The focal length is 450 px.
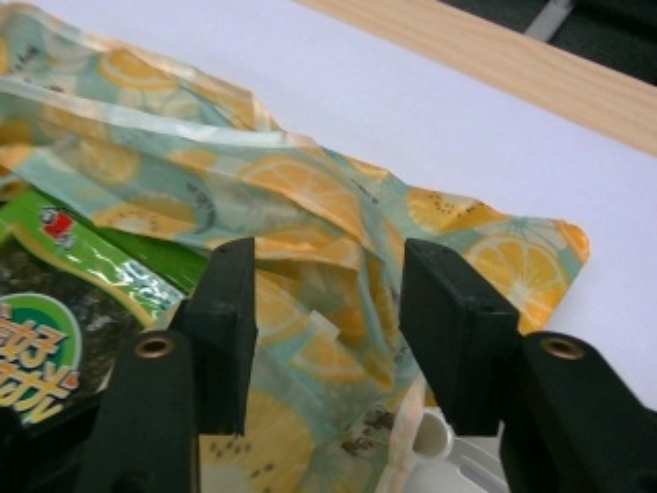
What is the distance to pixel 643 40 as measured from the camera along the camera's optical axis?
4.652 feet

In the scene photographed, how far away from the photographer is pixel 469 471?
16.7 cm

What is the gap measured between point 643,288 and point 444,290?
0.185 m

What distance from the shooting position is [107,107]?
18.4cm

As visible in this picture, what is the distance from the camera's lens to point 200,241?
0.171 meters

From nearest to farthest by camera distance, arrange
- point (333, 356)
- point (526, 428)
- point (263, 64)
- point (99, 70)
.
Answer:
point (526, 428) → point (333, 356) → point (99, 70) → point (263, 64)

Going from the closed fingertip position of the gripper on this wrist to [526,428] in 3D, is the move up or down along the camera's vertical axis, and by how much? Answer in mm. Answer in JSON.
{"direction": "down", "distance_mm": 20}

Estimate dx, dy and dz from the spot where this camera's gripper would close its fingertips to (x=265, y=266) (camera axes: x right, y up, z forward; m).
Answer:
(-0.022, -0.001, 0.049)

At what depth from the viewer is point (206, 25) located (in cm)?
27.8

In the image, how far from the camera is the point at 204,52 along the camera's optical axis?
26.5 centimetres

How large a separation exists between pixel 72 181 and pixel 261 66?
13.3 cm

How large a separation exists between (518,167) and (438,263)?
181mm

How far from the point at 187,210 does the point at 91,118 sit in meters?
0.059

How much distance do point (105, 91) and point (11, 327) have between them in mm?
111

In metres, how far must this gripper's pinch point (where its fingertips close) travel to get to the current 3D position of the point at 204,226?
0.079

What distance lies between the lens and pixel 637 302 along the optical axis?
213 mm

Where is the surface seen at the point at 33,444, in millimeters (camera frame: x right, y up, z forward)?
(-41, -28, 58)

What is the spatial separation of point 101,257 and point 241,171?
66mm

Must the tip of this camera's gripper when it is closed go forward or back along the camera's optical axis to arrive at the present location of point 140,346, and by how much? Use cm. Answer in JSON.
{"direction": "back", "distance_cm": 4.7}

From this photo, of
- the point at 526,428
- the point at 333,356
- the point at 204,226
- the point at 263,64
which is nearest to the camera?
the point at 526,428

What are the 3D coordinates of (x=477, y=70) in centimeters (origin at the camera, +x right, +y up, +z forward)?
(9.7, 11.6, 30.2)

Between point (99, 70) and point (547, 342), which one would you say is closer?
point (547, 342)

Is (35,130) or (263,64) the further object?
(263,64)

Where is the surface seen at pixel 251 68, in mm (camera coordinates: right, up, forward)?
(-46, 106, 262)

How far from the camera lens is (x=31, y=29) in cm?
22.3

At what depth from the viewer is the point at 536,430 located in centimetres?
6.6

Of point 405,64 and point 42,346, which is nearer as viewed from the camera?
point 42,346
